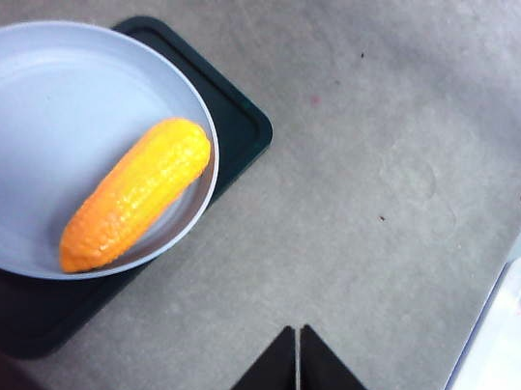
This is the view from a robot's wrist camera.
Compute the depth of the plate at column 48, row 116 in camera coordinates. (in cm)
I'd say 33.6 cm.
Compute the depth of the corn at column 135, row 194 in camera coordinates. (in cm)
I'd say 29.2 cm.
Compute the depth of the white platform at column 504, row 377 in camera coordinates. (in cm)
I'd say 39.8 cm.
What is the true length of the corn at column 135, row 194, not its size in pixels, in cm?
Around 13.5 cm long.
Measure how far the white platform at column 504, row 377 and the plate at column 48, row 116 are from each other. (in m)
Roughly 0.439 m.
